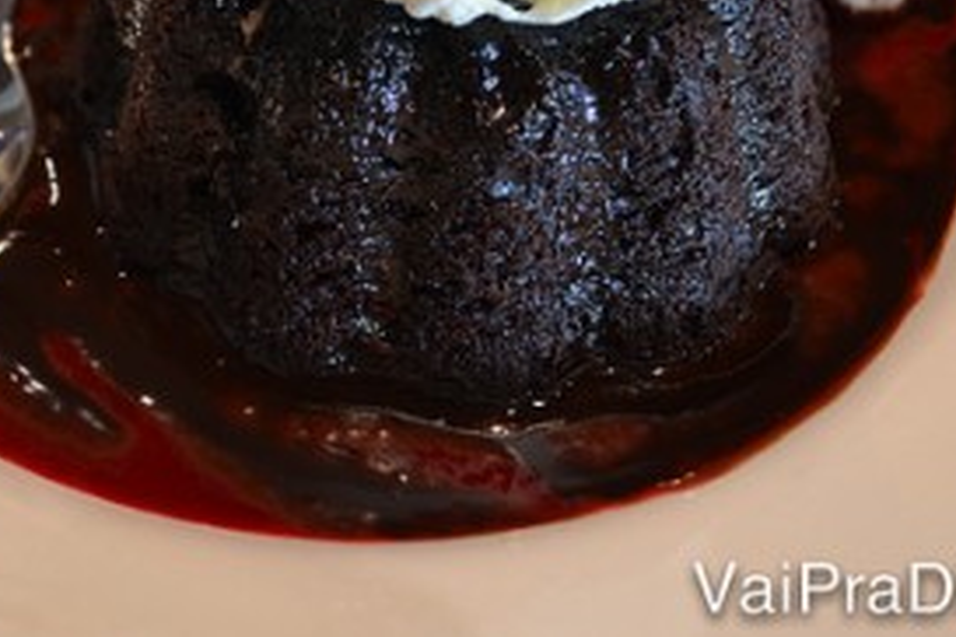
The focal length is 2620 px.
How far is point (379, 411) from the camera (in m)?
0.278
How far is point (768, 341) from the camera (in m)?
0.282
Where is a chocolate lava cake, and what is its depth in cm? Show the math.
Position in the image: (460, 152)
Edge pixels: (89, 138), (831, 173)
Apparent span = √((831 − 89)² + (173 − 138)²) = 743 px
True span ≈ 7.9 cm
Depth = focal length × true span / apparent span = 2620 × 7.9 / 743 = 27.9 cm
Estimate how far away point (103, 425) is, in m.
0.271
